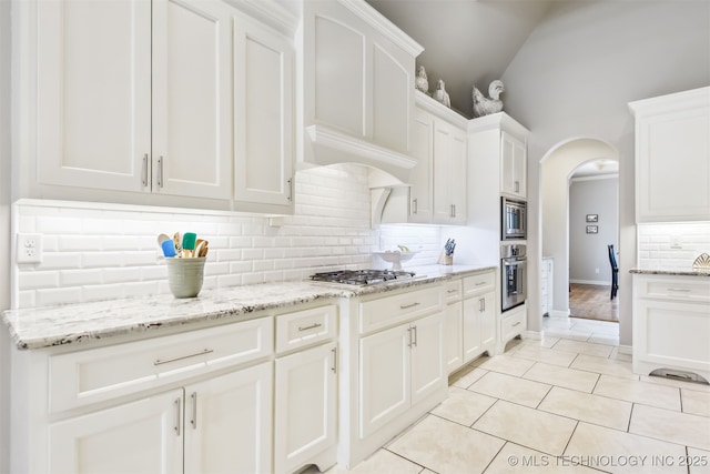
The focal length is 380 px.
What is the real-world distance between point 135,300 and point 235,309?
55 centimetres

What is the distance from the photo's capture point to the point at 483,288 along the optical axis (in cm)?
347

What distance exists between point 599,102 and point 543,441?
355cm

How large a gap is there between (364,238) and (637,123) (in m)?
2.80

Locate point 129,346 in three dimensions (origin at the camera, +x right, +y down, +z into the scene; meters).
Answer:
(-0.72, 0.35, 1.20)

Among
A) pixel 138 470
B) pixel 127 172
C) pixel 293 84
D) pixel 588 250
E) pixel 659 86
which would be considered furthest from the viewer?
pixel 588 250

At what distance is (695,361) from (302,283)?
324 cm

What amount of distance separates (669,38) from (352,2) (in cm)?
344

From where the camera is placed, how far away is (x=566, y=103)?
13.9 feet

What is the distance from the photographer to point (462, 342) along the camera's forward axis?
3178 mm

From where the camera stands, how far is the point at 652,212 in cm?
341

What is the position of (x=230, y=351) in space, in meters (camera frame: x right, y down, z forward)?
(-0.49, 0.45, 1.47)

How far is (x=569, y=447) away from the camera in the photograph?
2.12 m

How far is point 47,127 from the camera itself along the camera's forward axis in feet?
4.16

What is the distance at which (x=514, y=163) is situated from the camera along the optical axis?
409cm

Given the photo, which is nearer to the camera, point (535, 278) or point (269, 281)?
point (269, 281)

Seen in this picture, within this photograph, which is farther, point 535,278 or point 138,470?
point 535,278

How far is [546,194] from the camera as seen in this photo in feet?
19.1

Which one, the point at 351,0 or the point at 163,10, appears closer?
the point at 163,10

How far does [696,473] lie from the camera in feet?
6.18

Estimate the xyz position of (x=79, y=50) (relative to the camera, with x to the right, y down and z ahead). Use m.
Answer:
(-0.98, -0.66, 1.33)

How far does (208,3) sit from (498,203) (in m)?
3.05

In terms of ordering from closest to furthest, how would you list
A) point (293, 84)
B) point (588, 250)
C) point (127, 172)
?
1. point (127, 172)
2. point (293, 84)
3. point (588, 250)
